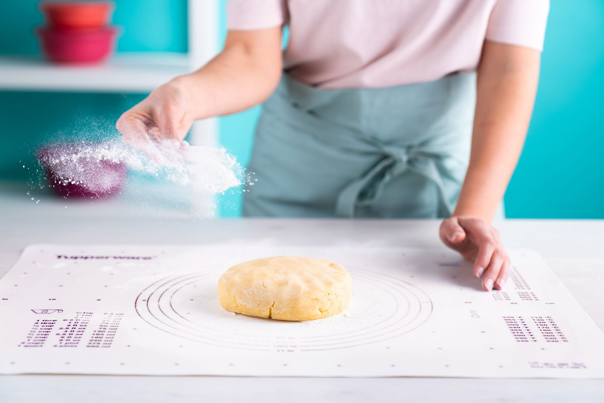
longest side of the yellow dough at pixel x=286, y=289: 14 cm
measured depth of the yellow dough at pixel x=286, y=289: 99 cm
